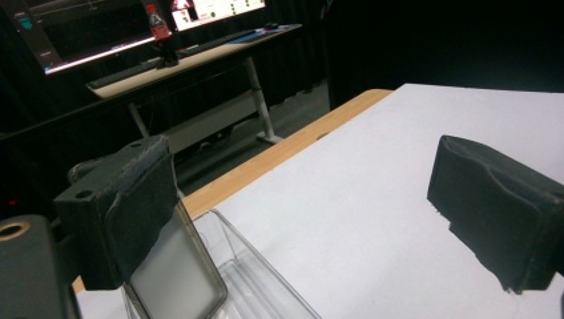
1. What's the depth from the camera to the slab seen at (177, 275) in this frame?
25.1 centimeters
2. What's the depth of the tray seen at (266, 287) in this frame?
28.5 centimeters
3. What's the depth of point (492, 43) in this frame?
100.8 centimeters
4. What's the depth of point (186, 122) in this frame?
173.1 centimeters
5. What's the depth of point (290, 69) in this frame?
253.9 centimeters
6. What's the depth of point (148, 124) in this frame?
176.8 centimeters
